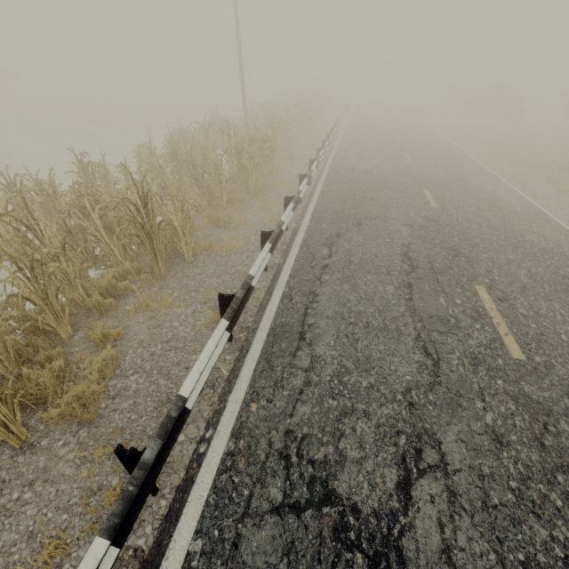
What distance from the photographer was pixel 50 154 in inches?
591

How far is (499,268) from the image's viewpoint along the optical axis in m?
5.92

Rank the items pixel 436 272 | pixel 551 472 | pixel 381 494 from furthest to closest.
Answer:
pixel 436 272 > pixel 551 472 > pixel 381 494

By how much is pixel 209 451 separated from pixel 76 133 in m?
24.8

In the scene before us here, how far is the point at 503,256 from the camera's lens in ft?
20.8

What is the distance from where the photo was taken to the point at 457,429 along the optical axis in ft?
10.3

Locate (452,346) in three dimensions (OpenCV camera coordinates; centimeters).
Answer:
(244, 90, 412)

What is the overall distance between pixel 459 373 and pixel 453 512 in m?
1.67

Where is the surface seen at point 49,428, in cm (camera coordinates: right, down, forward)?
(-268, 164, 324)

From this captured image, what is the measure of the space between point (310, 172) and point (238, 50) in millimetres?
14648

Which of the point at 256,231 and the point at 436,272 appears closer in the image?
the point at 436,272

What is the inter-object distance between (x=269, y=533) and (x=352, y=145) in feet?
57.3

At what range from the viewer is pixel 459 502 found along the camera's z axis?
2.60 meters

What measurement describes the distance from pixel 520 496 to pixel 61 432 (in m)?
4.76

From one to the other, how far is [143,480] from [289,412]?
1.64m

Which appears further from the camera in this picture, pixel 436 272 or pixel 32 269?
pixel 436 272

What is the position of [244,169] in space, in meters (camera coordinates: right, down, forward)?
(-1.30, -3.70, 9.13)

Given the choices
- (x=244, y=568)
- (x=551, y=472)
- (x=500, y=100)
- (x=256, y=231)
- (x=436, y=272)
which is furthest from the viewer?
(x=500, y=100)

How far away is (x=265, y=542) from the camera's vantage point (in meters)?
2.38

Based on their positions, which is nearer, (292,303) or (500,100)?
(292,303)

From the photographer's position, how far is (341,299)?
16.3ft

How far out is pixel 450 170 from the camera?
486 inches
